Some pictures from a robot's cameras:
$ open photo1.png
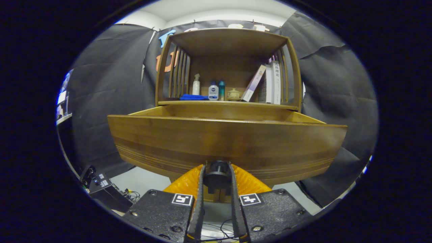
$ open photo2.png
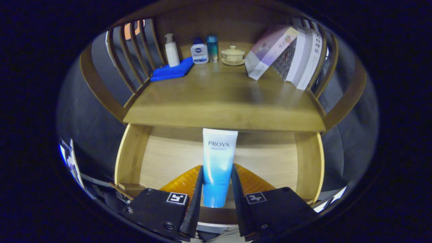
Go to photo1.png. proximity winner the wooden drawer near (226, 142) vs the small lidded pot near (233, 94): wooden drawer
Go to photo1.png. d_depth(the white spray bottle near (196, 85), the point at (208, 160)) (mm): 474
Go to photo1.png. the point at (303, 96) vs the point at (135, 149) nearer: point at (135, 149)
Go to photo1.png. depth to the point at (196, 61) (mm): 628
